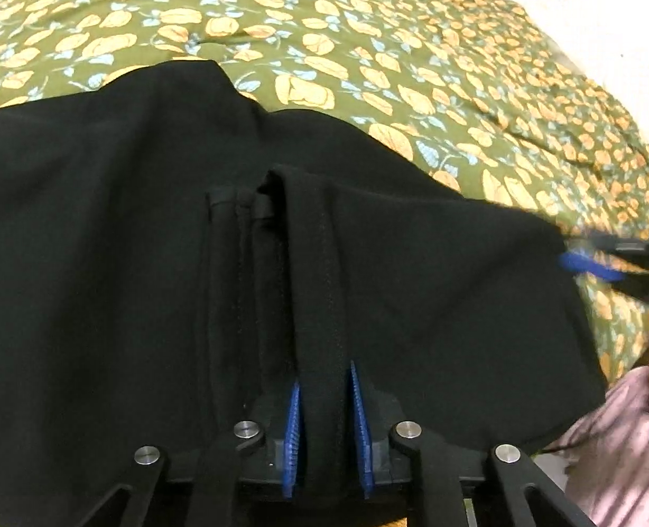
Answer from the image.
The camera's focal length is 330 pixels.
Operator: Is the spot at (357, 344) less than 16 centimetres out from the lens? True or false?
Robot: true
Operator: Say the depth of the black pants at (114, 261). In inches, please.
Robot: Close to 4.1 inches.
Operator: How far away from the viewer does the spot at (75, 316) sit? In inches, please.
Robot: 3.4 inches.
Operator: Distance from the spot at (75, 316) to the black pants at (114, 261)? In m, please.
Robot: It's about 0.027 metres.
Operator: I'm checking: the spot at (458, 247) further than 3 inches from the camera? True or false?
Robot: true
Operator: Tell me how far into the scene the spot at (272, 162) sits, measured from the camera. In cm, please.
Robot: I'd estimate 15.4 centimetres.
